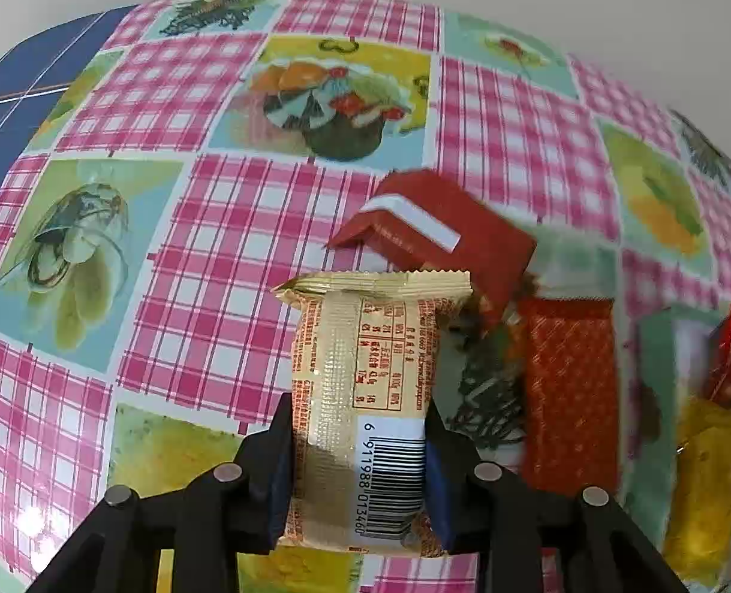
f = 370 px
1. Of point [349, 410] and point [575, 92], which is a longer way from the camera?
point [575, 92]
2. Of point [277, 383] and point [339, 498], which is a longer way from the camera?
point [277, 383]
3. Of point [441, 56] and point [237, 399], which is a longer way from the camera?
point [441, 56]
